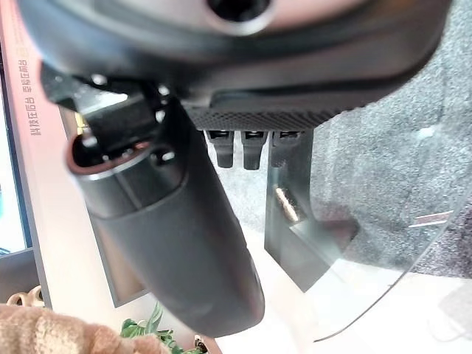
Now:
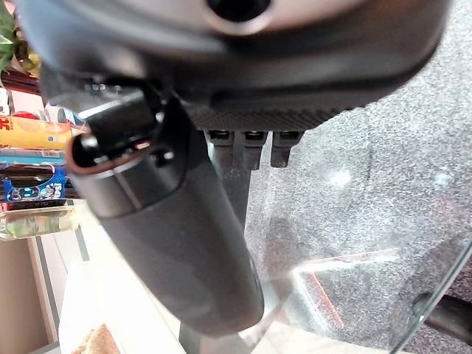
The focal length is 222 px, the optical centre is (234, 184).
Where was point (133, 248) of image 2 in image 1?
on the gripper
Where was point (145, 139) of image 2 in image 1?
on the gripper
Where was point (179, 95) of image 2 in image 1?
on the gripper
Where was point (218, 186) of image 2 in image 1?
on the gripper
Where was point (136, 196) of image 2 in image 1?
on the gripper
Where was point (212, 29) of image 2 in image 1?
on the gripper
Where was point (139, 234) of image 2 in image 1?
on the gripper
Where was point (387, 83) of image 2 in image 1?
on the gripper
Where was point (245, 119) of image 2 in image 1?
on the gripper
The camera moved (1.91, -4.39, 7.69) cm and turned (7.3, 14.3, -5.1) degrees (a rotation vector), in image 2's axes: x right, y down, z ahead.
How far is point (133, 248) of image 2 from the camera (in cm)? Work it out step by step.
Match in image 1: it moves with the camera, so can't triangulate
Depth by eye ≈ 7.9 cm
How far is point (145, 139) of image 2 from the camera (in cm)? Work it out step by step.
Match in image 1: it moves with the camera, so can't triangulate
Depth by eye ≈ 6.9 cm
